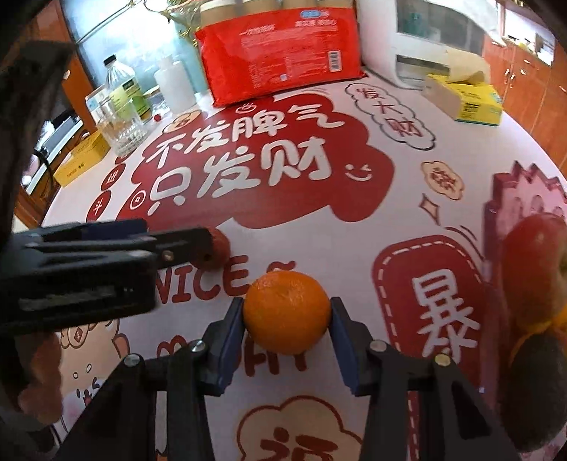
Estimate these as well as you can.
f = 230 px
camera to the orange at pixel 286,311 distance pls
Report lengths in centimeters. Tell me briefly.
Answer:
The range from the camera to the orange at pixel 286,311 is 9.6 cm.
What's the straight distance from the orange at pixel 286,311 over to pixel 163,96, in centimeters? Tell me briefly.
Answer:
The straight-line distance between the orange at pixel 286,311 and pixel 163,96 is 46.5 cm.
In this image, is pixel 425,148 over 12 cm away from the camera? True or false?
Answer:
true
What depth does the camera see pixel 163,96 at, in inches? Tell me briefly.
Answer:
Pixel 163,96 has a depth from the camera of 13.7 in.
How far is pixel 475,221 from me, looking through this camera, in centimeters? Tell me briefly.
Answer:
In this image, the depth of pixel 475,221 is roughly 15.2 cm.
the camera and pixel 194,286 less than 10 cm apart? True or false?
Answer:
false
